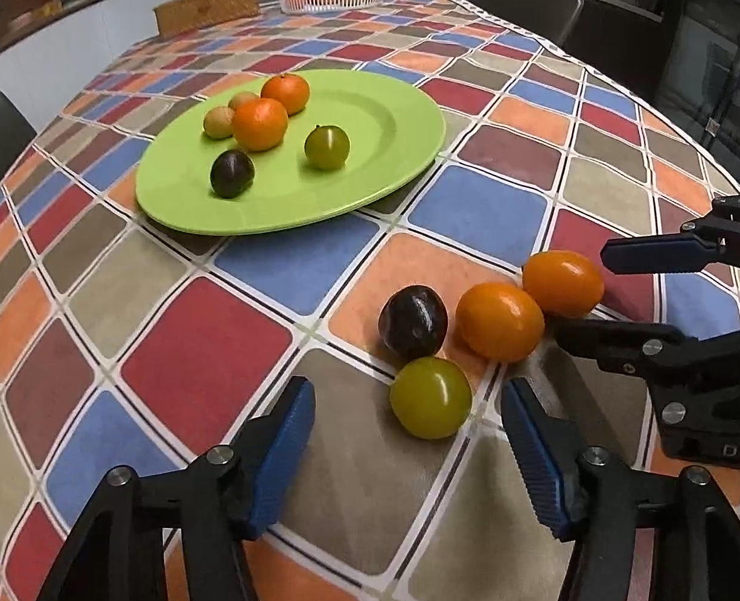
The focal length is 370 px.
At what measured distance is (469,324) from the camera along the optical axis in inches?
5.42

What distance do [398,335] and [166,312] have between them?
0.120 meters

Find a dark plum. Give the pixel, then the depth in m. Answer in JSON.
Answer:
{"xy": [413, 318], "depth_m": 0.134}

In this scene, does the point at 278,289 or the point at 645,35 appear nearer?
the point at 278,289

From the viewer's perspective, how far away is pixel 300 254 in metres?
0.187

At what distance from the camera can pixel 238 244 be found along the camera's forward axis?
0.194 meters

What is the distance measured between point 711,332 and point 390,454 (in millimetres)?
193

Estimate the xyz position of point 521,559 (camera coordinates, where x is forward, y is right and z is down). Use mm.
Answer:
(100, 51, 93)

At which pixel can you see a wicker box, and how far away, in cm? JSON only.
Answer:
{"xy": [208, 7], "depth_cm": 60.5}

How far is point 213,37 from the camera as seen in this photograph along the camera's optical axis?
54.8 centimetres

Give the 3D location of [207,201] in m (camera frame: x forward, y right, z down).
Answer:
(0.198, -0.096, -0.056)

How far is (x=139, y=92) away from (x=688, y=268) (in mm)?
611

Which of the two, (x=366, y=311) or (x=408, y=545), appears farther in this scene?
(x=366, y=311)

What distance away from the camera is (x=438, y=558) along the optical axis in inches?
4.10

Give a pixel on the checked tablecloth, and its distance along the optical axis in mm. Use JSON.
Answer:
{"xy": [201, 344], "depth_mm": 158}

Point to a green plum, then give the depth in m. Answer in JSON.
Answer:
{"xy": [431, 398], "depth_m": 0.118}

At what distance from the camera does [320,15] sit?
583 millimetres

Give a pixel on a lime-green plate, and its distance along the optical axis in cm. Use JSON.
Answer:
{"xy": [388, 163], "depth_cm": 20.7}

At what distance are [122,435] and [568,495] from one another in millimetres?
169

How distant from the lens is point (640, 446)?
118mm

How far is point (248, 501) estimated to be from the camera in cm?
6.8

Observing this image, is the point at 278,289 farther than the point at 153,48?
No
